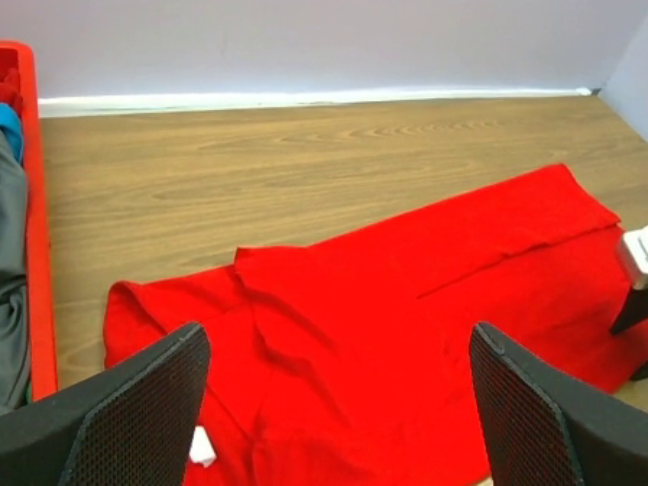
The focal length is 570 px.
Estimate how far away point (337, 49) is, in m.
0.727
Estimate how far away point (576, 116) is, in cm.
89.4
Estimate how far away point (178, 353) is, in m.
0.128
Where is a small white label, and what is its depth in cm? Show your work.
Location: (203, 456)
Edge pixels: (203, 427), (203, 465)
Size in pixels = 465 − 427 = 38 px
True size ≈ 2.7 cm
Depth = focal length × true size ÷ size in pixels = 570 × 2.7 ÷ 38 = 40.5 cm
